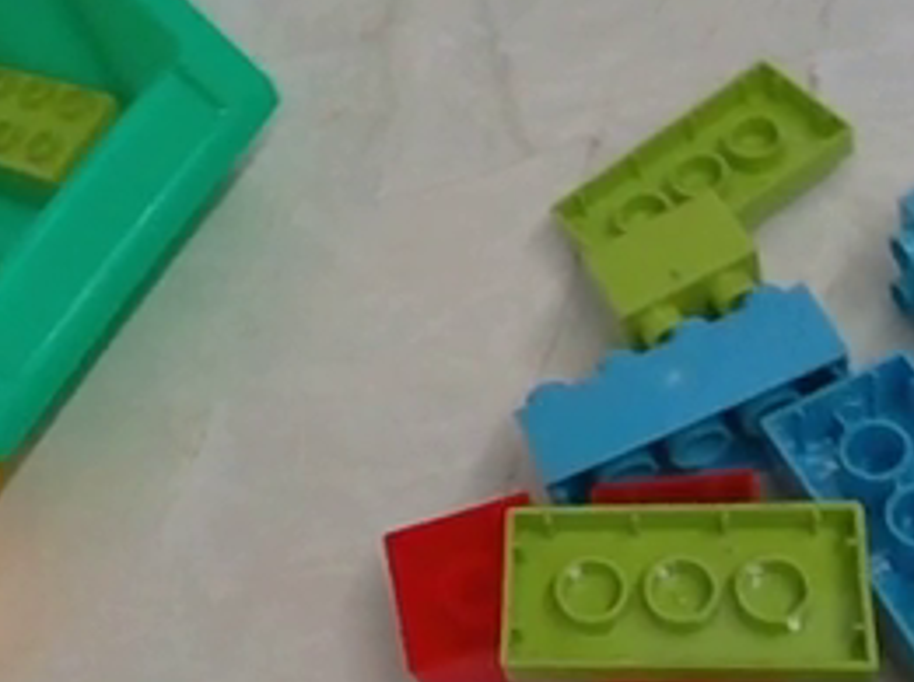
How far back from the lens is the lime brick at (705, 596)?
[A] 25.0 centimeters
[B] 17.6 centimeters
A
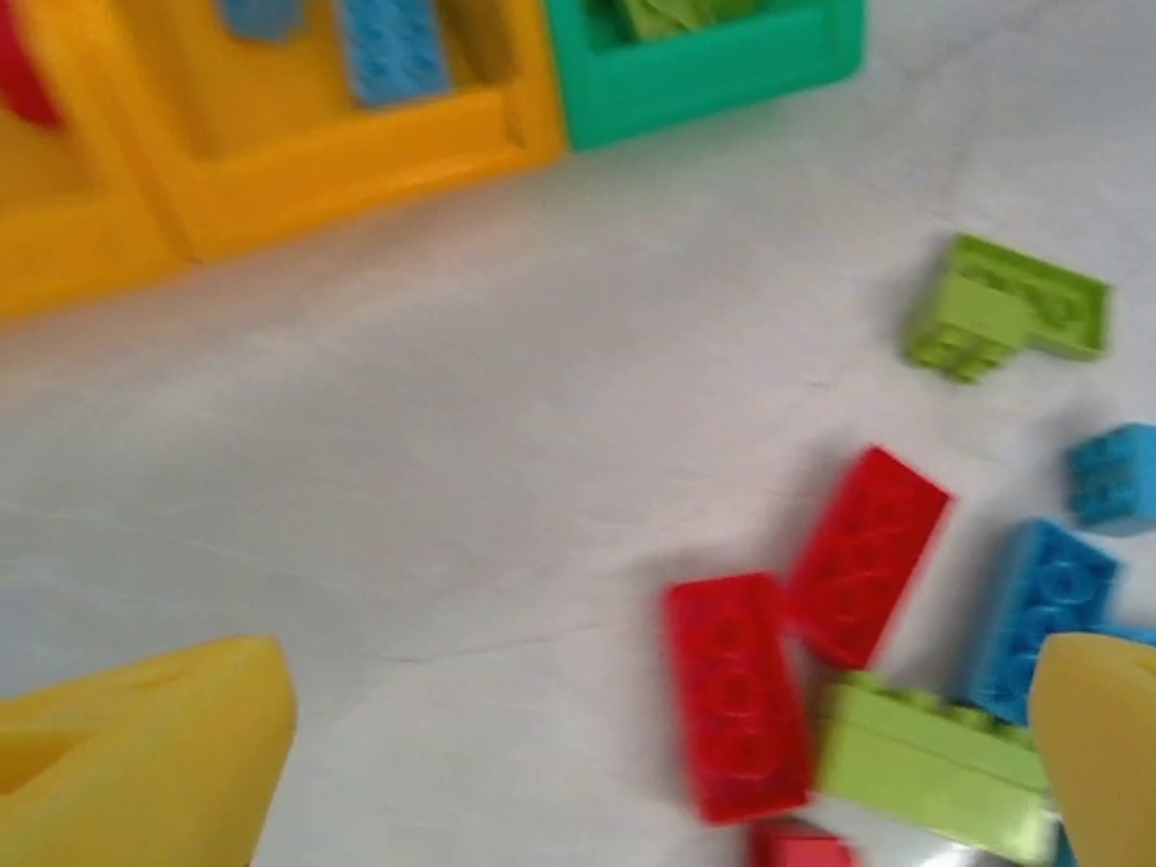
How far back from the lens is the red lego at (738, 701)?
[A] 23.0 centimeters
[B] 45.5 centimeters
A
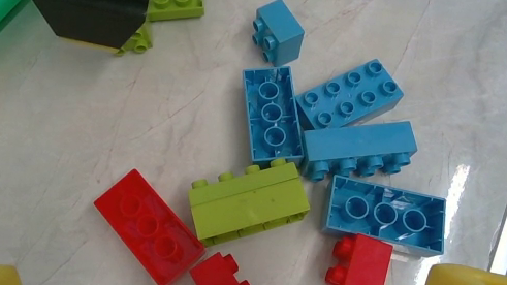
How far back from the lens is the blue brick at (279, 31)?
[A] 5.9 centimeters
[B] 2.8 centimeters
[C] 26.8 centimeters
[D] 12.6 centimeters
C
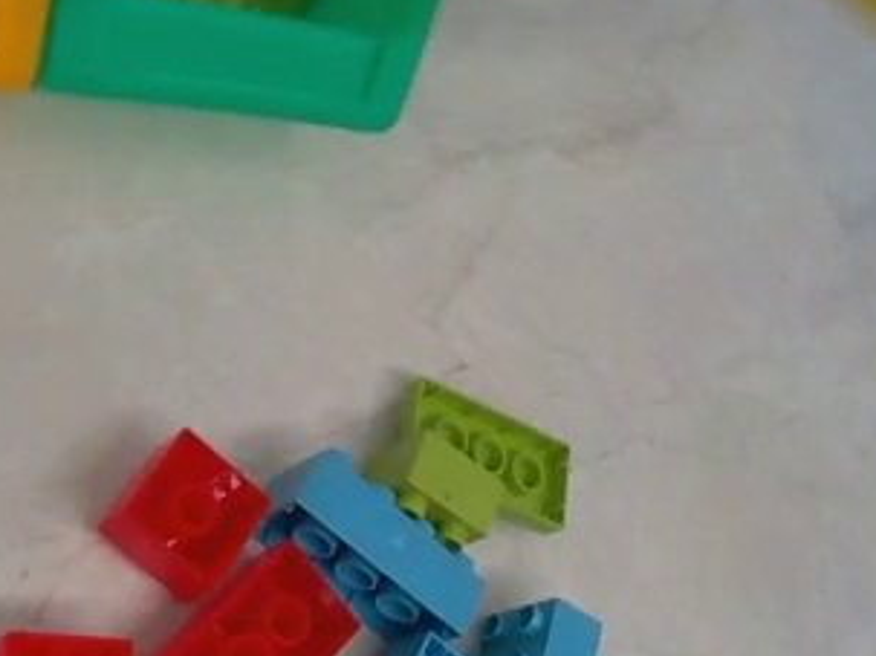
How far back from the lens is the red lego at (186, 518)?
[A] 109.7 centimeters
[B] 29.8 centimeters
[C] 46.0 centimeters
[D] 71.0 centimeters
B
